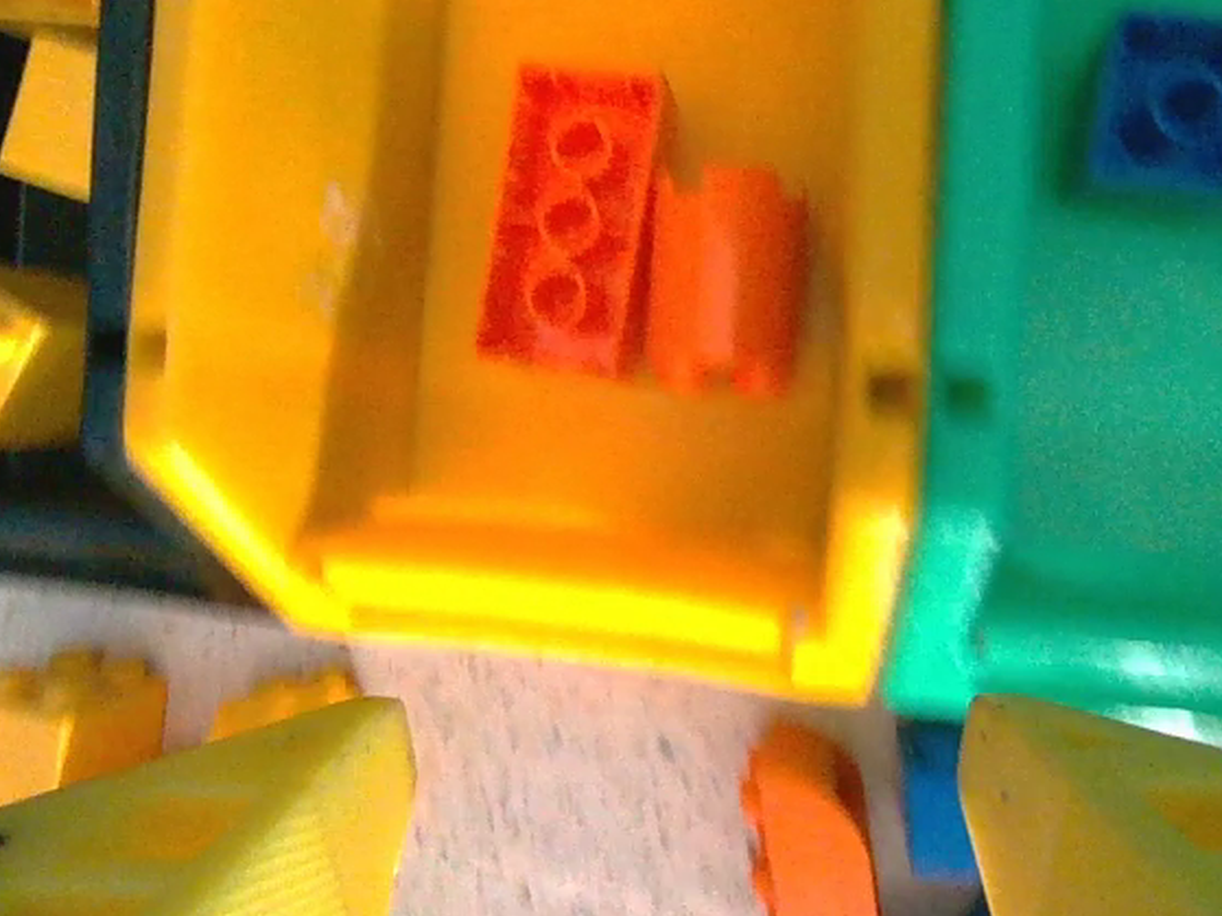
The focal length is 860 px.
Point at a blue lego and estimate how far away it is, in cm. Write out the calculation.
Pixel: (1190, 108)
Opposite edges: (1184, 189), (1200, 21)
Apparent size = √((1200 - 1184)² + (189 - 21)²) = 169 px
True size ≈ 3.1 cm
Depth = focal length × true size / apparent size = 860 × 3.1 / 169 = 15.8 cm
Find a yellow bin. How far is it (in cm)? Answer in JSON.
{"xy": [398, 488], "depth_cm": 19.6}
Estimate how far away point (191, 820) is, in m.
0.070
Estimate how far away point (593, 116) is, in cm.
17.5
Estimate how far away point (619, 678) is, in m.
0.201
